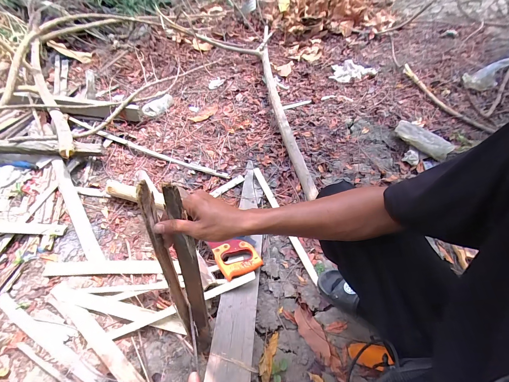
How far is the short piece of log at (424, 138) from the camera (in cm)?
106.8
